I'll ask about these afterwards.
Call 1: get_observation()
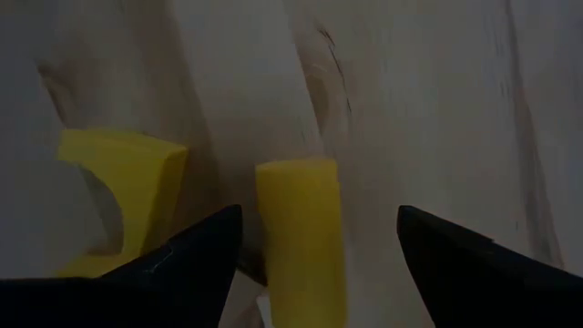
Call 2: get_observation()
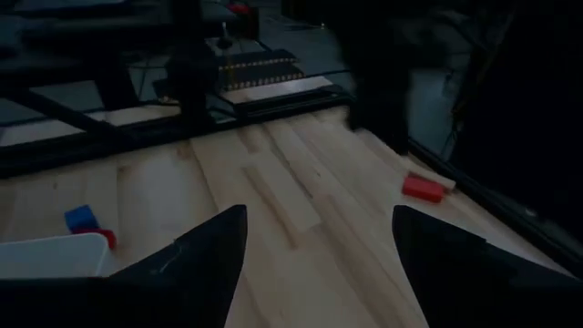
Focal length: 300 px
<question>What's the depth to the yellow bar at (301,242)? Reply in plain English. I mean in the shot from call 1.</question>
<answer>The distance from the camera to the yellow bar at (301,242) is 9.7 cm.</answer>
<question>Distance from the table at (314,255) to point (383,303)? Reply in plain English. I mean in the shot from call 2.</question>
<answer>The Euclidean distance from point (383,303) to the table at (314,255) measures 10.1 cm.</answer>
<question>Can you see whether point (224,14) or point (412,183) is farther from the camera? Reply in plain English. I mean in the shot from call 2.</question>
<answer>Between point (224,14) and point (412,183), the greater distance from the camera belongs to point (224,14).</answer>
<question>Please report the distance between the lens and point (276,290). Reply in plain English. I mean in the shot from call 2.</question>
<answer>The photo places point (276,290) at a depth of 35.8 cm.</answer>
